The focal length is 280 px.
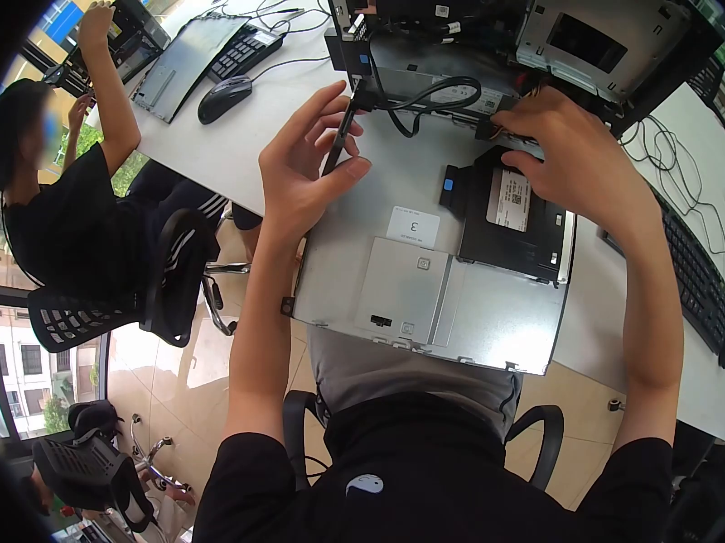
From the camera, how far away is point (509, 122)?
185 mm

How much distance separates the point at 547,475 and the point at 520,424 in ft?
0.57

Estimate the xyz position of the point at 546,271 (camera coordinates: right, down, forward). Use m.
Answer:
(0.183, 0.000, 0.234)

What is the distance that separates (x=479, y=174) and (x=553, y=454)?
21.55 inches

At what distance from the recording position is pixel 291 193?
0.22 m

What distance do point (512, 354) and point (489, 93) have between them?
0.28 meters

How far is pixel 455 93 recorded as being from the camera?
24.4cm

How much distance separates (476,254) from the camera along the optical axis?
0.25m

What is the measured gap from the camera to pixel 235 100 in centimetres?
34.5

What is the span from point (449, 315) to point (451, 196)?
0.393ft

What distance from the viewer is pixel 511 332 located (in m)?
0.26

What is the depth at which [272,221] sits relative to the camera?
0.807 ft

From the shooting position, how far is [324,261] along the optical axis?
0.29 metres

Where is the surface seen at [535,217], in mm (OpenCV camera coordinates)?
(175, -56, 240)

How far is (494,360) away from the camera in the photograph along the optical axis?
0.26 m

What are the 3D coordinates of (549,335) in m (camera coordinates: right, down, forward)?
(0.203, 0.072, 0.248)
